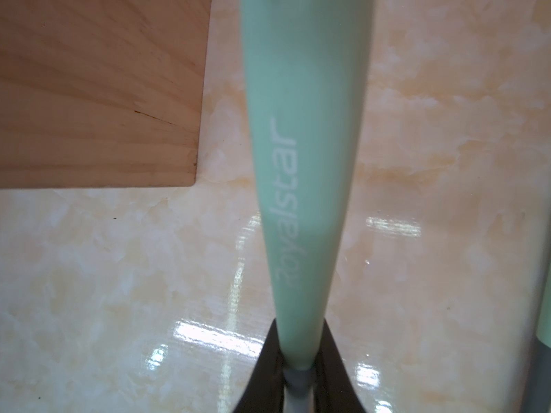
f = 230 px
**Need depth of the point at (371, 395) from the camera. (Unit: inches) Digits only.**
6

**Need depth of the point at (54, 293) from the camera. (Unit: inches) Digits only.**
8

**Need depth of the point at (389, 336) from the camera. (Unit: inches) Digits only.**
6

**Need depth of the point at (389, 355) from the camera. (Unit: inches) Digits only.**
6

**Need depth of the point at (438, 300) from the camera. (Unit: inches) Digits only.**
5

